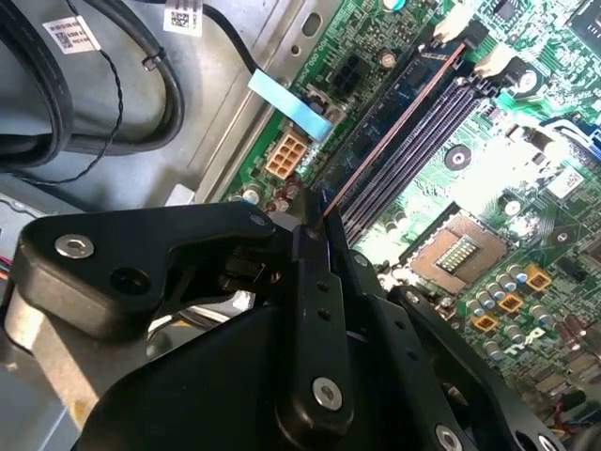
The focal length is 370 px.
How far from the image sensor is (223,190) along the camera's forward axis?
7.06 inches

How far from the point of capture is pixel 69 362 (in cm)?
6.2

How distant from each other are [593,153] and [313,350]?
0.521 ft

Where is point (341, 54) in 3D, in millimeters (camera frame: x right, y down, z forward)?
(16, -67, 146)

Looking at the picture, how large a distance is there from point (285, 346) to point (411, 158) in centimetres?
11.6

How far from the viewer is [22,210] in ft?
0.441

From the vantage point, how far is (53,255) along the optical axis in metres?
0.064

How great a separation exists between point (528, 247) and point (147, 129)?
202 millimetres

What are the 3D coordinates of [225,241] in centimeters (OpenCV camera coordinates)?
(-1.9, 0.4, 9.7)

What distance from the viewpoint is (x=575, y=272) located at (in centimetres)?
19.6

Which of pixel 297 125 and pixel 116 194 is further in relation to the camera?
pixel 116 194

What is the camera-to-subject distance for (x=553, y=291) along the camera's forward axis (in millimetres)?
208

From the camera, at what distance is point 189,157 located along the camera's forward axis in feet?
0.607

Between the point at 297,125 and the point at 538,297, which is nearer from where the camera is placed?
the point at 297,125

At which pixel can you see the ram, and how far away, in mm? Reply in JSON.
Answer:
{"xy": [390, 136], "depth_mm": 153}

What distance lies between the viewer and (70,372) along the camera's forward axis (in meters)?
0.062

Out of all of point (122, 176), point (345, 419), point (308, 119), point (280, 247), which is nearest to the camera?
point (345, 419)

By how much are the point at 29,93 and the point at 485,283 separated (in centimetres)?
24.6
